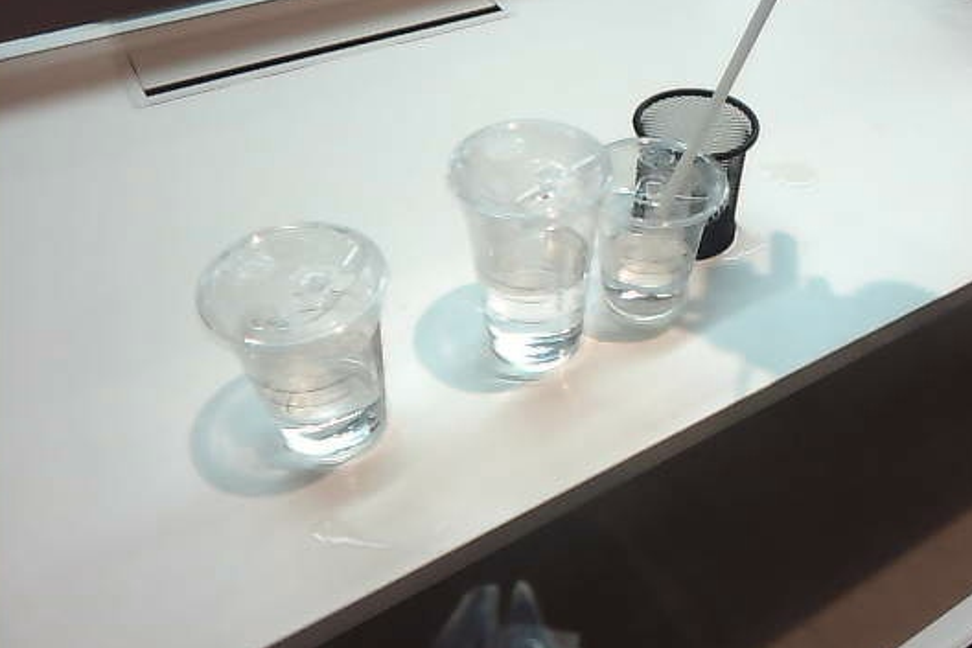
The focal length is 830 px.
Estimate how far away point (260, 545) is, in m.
0.47
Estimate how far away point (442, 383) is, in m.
0.56
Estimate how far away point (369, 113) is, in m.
0.79
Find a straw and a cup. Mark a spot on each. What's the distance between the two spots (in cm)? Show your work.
Straw: at (709, 120), depth: about 49.8 cm
Cup: at (293, 295), depth: about 44.1 cm
Difference across the image: about 25.1 cm
Depth difference = 49.8 - 44.1 = 5.7 cm
Straight-line distance = sqrt(difference across the image^2 + depth difference^2) = sqrt(25.1^2 + 5.7^2) = 25.7 cm
